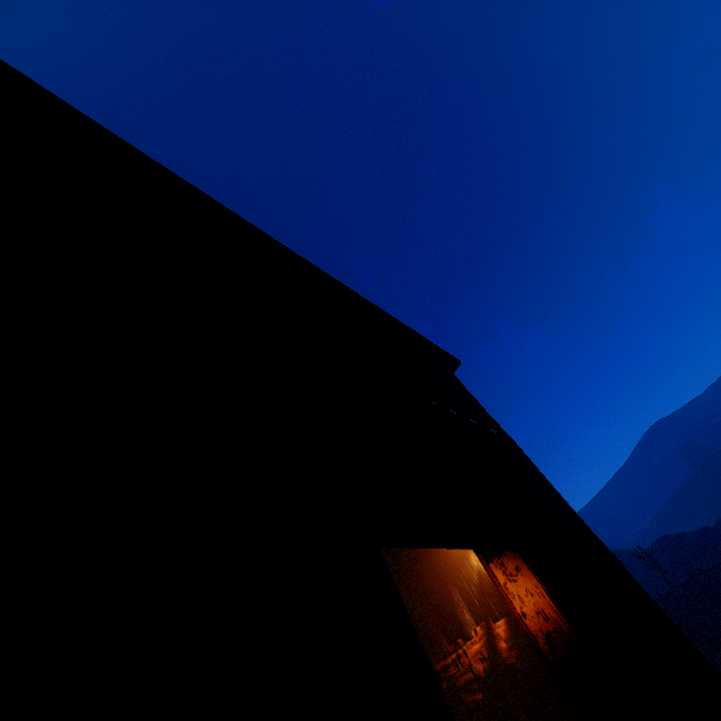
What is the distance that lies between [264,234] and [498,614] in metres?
6.26

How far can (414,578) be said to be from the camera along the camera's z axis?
21.6 feet

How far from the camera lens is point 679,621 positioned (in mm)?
20141

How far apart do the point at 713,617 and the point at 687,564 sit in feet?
64.0

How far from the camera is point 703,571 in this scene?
970 inches

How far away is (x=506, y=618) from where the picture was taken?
539cm

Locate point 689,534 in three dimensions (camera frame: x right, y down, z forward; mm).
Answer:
(32092, 16905, 36215)

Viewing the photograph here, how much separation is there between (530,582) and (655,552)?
50.0 meters

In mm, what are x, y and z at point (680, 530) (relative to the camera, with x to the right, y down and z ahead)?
(55423, 29239, 64431)

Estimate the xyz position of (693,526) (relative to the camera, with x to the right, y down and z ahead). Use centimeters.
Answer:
(5565, 2761, 6214)

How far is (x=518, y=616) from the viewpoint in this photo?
8.49 feet

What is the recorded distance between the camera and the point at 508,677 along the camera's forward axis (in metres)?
5.13

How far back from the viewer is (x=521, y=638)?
5.17 metres

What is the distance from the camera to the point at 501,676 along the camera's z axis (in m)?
5.19

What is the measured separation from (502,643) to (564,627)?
376 cm

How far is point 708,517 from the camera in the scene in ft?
197

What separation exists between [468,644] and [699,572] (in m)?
29.9
